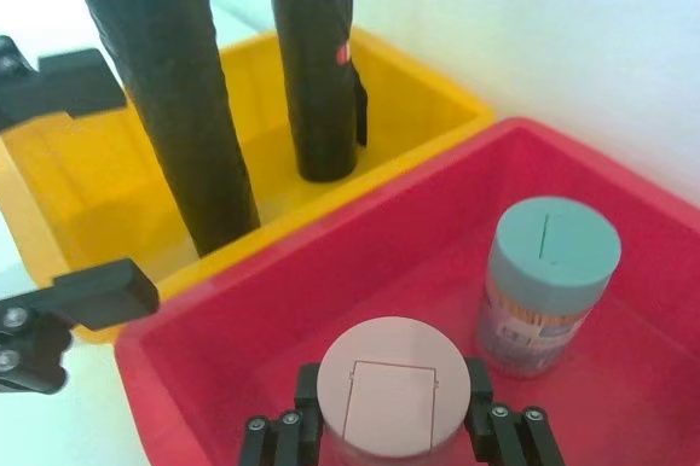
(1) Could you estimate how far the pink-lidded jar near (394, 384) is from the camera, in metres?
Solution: 0.153
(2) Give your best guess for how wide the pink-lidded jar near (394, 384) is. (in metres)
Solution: 0.049
